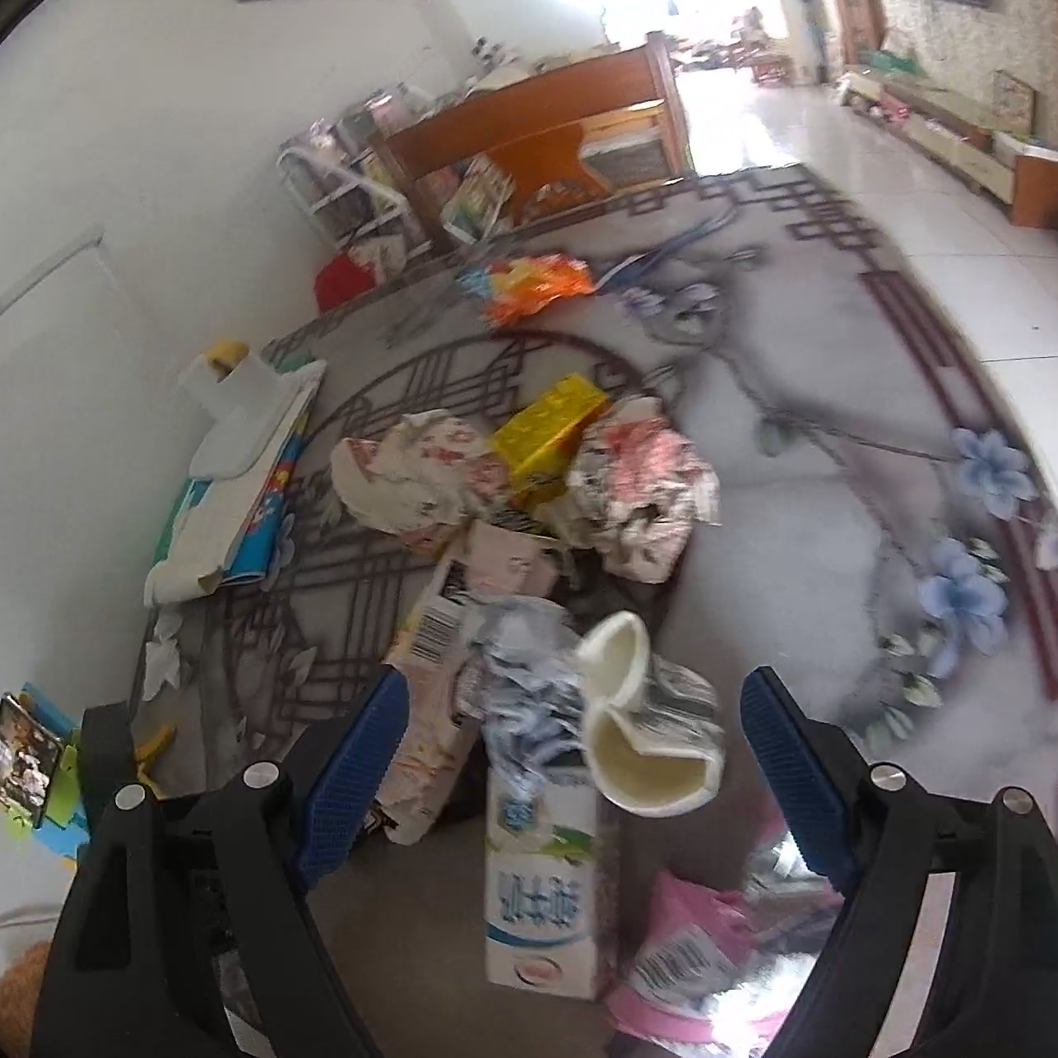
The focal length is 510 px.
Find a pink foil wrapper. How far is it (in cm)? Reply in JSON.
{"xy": [639, 480], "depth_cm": 24.2}
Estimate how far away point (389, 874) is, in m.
0.24
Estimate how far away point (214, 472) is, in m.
0.48
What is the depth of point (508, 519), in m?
0.27
